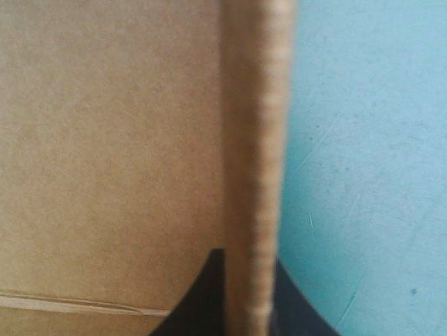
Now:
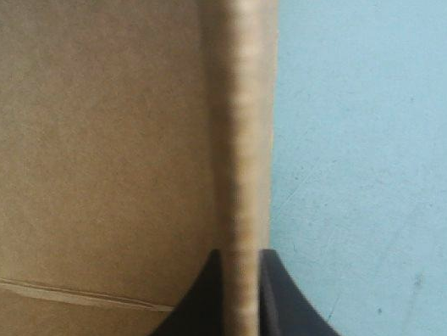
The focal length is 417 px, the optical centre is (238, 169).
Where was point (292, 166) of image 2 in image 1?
[306, 125]
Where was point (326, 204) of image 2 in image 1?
[347, 167]
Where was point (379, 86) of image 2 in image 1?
[413, 20]
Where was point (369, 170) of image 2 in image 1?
[400, 124]
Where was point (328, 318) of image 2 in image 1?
[350, 301]
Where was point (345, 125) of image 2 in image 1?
[370, 71]
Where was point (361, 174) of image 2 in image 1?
[391, 129]
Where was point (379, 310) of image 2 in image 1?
[413, 291]
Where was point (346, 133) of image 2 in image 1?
[371, 81]
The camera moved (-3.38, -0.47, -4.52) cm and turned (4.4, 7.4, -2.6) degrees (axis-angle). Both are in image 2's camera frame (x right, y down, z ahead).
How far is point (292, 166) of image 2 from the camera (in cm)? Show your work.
In image 1: (306, 125)
Lens distortion: small
Corrected for the turn = (306, 125) rotated by (-4.4, -7.4, 2.6) degrees = (253, 159)
Disparity in x = 253 − 292 = -39 px
Pixels from centre = 253 − 238 = 15 px
Depth = (focal length × move right − pixels from centre × move ahead) ÷ disparity = (417 × (-3.38) − 15 × (-4.52)) ÷ (-39) = (-1409.46 − (-67.8)) ÷ (-39) = -1341.66 ÷ (-39) = 34.4 cm
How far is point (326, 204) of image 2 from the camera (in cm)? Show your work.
In image 1: (347, 167)
Lens distortion: small
Corrected for the turn = (347, 167) rotated by (-4.4, -7.4, 2.6) degrees = (291, 202)
Disparity in x = 291 − 326 = -35 px
Pixels from centre = 291 − 238 = 53 px
Depth = (focal length × move right − pixels from centre × move ahead) ÷ disparity = (417 × (-3.38) − 53 × (-4.52)) ÷ (-35) = (-1409.46 − (-239.56)) ÷ (-35) = -1169.9 ÷ (-35) = 33.4 cm
